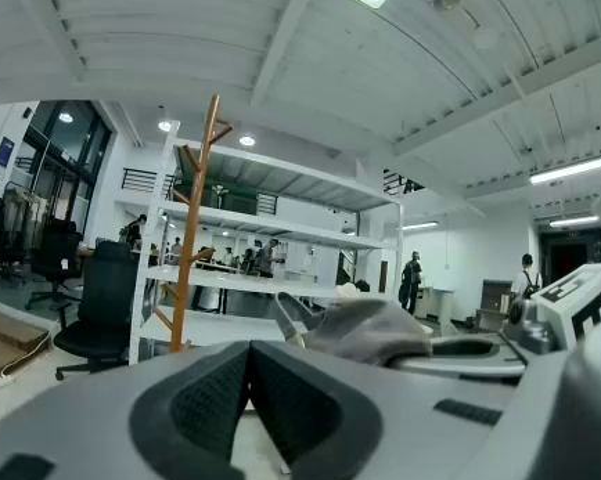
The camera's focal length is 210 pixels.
- the depth at the rack near column 194, row 220? Report lengths in meters.
- 0.54 metres.
- the depth at the spot at pixel column 370, row 240? Report lengths in meters.
- 1.67 metres.
- the depth at the spot at pixel column 96, row 332? Report lengths in meters.
- 0.96 metres.
